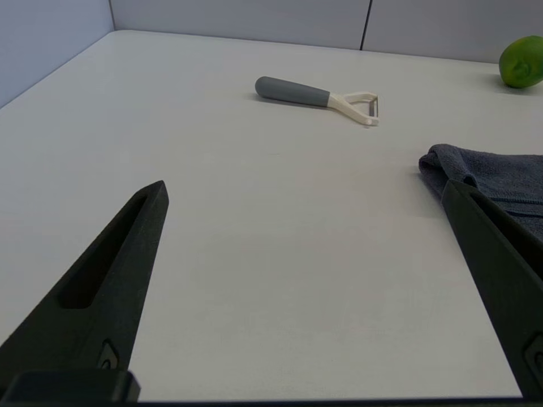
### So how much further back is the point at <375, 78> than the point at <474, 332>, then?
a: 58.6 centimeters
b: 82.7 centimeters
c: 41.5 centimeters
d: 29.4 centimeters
d: 29.4 centimeters

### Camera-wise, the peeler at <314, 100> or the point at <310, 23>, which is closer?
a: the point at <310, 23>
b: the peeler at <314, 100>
b: the peeler at <314, 100>

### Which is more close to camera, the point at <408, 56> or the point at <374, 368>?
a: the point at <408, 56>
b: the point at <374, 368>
b: the point at <374, 368>

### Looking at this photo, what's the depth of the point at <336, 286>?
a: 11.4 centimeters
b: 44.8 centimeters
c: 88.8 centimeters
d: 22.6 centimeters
d: 22.6 centimeters

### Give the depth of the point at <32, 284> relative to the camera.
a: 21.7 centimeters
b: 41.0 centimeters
a: 21.7 centimeters

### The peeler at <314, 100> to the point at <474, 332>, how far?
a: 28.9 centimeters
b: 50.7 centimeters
a: 28.9 centimeters

